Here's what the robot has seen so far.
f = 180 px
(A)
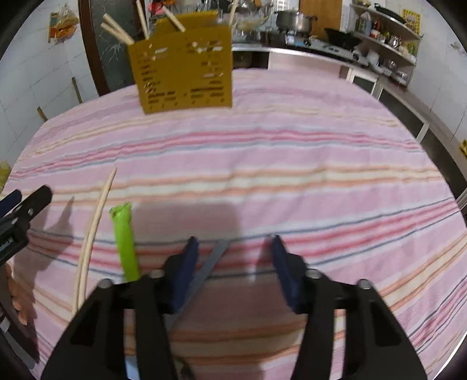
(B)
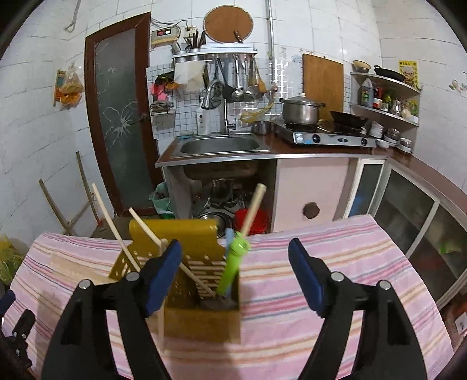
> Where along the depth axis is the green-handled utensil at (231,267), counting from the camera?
172 millimetres, roughly.
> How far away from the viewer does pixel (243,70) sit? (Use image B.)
Looks like 1086 millimetres.
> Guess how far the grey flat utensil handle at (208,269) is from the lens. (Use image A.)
About 117 millimetres from the camera.
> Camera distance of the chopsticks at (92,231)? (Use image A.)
Roughly 133 millimetres.
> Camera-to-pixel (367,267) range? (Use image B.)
That's 265 millimetres.
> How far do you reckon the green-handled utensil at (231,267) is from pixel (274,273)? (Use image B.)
I get 157 millimetres.
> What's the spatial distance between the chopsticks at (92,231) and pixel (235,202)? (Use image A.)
It's about 143 millimetres.
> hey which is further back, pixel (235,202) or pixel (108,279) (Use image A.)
Pixel (235,202), it's more distant.
